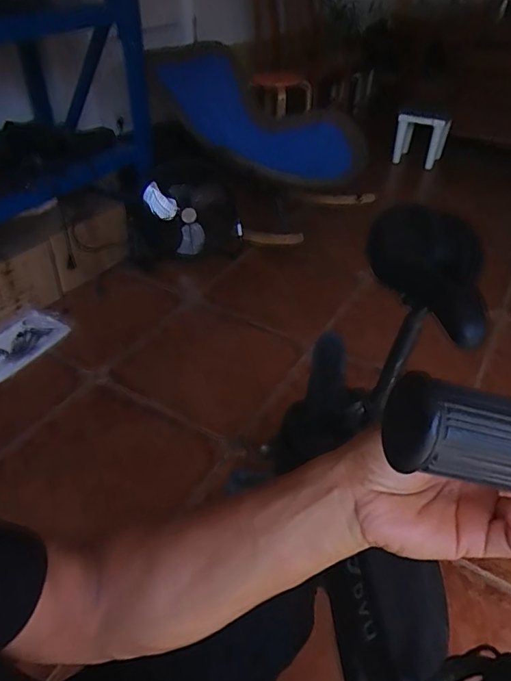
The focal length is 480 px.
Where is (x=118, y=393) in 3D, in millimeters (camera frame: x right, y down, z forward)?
(-406, 155, 1414)

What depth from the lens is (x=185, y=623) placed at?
30.0 centimetres

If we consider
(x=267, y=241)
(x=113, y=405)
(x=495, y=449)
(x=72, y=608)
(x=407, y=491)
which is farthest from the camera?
(x=267, y=241)

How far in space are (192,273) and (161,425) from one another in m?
0.733

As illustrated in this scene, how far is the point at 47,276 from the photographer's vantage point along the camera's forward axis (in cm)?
156.0

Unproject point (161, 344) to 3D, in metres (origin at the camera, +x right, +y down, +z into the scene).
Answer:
(-0.311, 0.013, 1.579)

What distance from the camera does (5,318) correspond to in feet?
4.931

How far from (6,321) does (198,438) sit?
75.2 cm

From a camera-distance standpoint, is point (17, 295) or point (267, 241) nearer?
point (17, 295)

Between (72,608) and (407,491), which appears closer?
(407,491)

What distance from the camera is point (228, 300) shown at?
68.74 inches

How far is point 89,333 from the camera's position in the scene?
5.036 feet

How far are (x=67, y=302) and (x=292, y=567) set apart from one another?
1.425 meters

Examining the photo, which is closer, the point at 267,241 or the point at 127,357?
the point at 127,357

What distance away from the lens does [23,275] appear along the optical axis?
1.498m

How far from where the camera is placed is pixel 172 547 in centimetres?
31.2

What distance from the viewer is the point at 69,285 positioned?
5.351 feet

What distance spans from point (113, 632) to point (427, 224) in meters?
0.588

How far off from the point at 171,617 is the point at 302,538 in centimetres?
9.9

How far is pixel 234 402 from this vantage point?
133.3 centimetres

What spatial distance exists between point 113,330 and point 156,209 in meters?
0.455

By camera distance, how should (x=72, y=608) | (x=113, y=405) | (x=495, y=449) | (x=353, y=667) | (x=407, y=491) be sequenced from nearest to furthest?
(x=495, y=449) → (x=407, y=491) → (x=72, y=608) → (x=353, y=667) → (x=113, y=405)

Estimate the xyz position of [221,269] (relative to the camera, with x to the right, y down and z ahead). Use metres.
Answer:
(-0.134, -0.277, 1.878)
